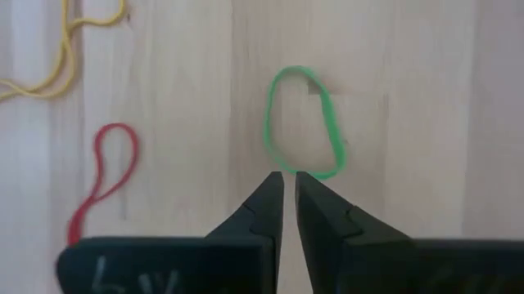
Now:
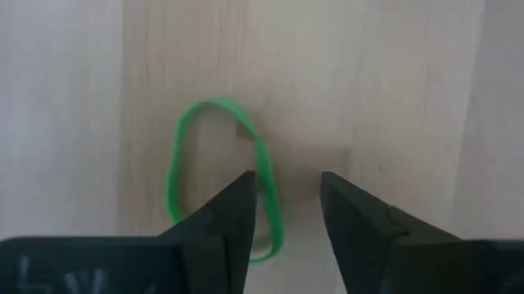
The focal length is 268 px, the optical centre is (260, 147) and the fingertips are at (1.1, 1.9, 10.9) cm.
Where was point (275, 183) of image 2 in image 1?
[337, 124]
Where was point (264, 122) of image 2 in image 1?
[328, 81]
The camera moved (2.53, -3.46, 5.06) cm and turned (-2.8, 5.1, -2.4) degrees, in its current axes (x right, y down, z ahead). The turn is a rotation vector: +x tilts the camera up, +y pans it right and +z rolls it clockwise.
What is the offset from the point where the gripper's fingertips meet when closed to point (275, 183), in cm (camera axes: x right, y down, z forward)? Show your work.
Same point in image 1: (337, 124)
Lens distortion: small
With the camera's turn undone = (337, 124) rotated by (2.8, -5.1, 2.4) degrees = (313, 114)
Shift in y = 114 - 183 = -69 px
Pixels from centre = 114 - 147 = -33 px
Depth = (focal length * move down - pixels from centre * move ahead) / shift = (268 * (-3.46) - (-33) * 5.06) / (-69) = (-927.28 - (-166.98)) / (-69) = -760.3 / (-69) = 11.0 cm
Right of the camera = (x - centre x) * depth / focal length = (275 - 260) * 11.0 / 268 = 0.6 cm
Down from the camera = (y - centre y) * depth / focal length = (183 - 147) * 11.0 / 268 = 1.5 cm
From the fingertips = (right, down, depth) - fingertips = (0.6, 1.5, 11.0) - (1.1, 1.9, 10.9) = (-0.5, -0.4, 0.1) cm
Between the fingers? yes
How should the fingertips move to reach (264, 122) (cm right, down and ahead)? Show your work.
Same point in image 1: (328, 81)
Lens distortion: small
With the camera's turn undone = (328, 81) rotated by (2.8, -5.1, 2.4) degrees = (307, 71)
Shift in y = 71 - 122 = -51 px
Pixels from centre = 71 - 147 = -76 px
Depth = (focal length * move down - pixels from centre * move ahead) / shift = (268 * (-3.46) - (-76) * 5.06) / (-51) = (-927.28 - (-384.56)) / (-51) = -542.72 / (-51) = 10.6 cm
Right of the camera = (x - centre x) * depth / focal length = (264 - 260) * 10.6 / 268 = 0.2 cm
Down from the camera = (y - centre y) * depth / focal length = (122 - 147) * 10.6 / 268 = -1.0 cm
From the fingertips = (right, down, depth) - fingertips = (0.2, -1.0, 10.6) - (1.1, 1.9, 10.9) = (-0.9, -2.9, -0.3) cm
Between the fingers? no
